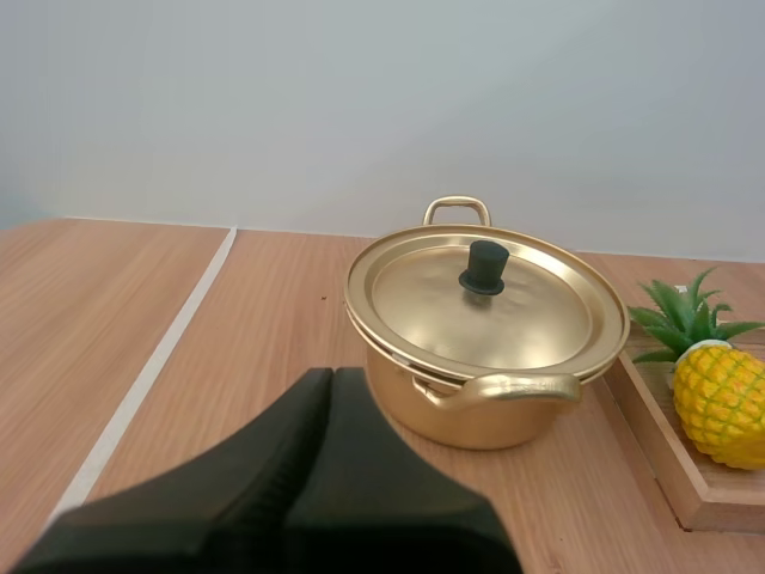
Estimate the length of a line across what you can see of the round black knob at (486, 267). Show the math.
Real size ≈ 3.2 cm
Opposite edges: (477, 293), (495, 243)
Apparent size = √((495 − 477)² + (293 − 243)²) = 53 px
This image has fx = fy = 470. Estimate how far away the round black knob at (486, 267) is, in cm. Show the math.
Distance from the camera = focal length × real size ÷ apparent size = 470 × 3.2 ÷ 53 = 28.4 cm
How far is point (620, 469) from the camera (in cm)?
27.1
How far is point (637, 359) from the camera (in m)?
0.327
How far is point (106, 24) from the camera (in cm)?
38.4
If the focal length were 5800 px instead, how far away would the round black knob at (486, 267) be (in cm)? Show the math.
Distance from the camera = focal length × real size ÷ apparent size = 5800 × 3.2 ÷ 53 = 350.2 cm
